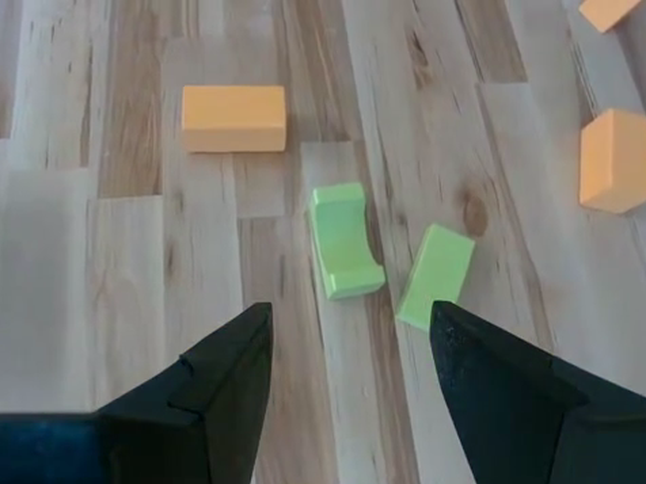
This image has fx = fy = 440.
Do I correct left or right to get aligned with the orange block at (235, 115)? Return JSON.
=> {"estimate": "left"}
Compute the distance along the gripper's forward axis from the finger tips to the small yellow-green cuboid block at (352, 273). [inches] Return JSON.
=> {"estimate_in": 4.8}
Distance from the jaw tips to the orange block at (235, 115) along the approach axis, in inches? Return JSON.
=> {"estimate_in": 6.8}
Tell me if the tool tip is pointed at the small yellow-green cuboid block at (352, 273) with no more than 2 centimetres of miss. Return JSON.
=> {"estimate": false}
